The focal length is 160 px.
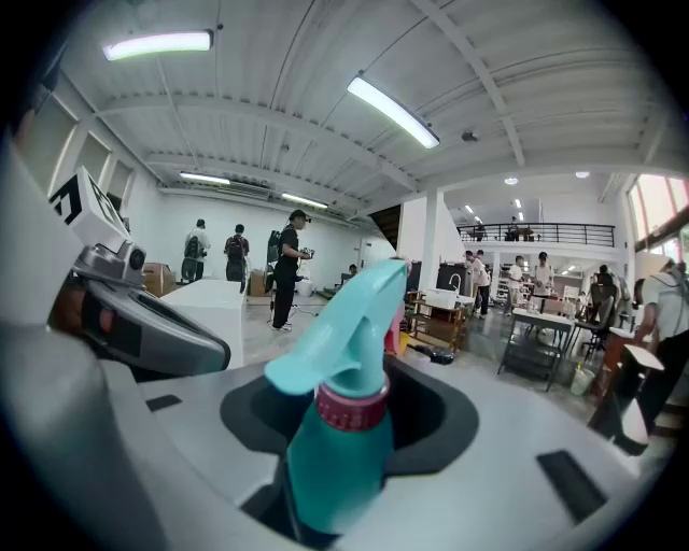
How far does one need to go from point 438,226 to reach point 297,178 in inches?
124.70

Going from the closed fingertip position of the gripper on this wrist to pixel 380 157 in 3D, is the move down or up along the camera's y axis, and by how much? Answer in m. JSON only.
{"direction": "up", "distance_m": 2.043}

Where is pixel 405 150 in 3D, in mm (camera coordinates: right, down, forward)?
(895, -1951, 2077)

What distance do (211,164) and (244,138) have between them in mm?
1208

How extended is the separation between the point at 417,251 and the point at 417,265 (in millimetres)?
630

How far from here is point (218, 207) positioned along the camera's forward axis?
11.910 ft

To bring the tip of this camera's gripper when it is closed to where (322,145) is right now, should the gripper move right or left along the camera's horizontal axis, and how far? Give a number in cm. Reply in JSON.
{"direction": "left", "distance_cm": 40.1}

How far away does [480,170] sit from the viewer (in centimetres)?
183.6

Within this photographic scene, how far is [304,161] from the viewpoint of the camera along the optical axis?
2704 mm

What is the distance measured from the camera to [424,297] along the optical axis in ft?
7.714

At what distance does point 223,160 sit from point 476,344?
18.408ft

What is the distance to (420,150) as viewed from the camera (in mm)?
2000

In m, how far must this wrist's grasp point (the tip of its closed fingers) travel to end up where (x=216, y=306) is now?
1.482

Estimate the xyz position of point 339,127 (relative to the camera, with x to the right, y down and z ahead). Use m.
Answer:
(-0.109, -2.065, 1.799)

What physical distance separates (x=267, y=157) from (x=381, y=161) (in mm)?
2143

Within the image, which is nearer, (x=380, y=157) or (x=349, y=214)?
(x=380, y=157)

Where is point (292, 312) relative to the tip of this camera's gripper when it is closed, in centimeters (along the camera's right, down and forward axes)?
(-110.8, 69.1, 304.5)

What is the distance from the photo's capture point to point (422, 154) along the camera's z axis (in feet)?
6.817

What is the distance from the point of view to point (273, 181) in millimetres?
3112

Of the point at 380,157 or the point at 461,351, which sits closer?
the point at 461,351

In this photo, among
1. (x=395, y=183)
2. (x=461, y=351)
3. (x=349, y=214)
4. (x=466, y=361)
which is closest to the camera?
(x=466, y=361)

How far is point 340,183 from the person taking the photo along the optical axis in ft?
11.388

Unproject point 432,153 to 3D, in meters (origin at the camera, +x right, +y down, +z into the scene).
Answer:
(1.310, -1.900, 2.002)

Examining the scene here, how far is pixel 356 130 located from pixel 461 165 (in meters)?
1.764

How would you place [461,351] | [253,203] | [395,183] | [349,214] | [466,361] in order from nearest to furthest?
[466,361] < [461,351] < [395,183] < [253,203] < [349,214]

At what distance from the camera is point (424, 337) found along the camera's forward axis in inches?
90.31

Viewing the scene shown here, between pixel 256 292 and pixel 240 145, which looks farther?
pixel 256 292
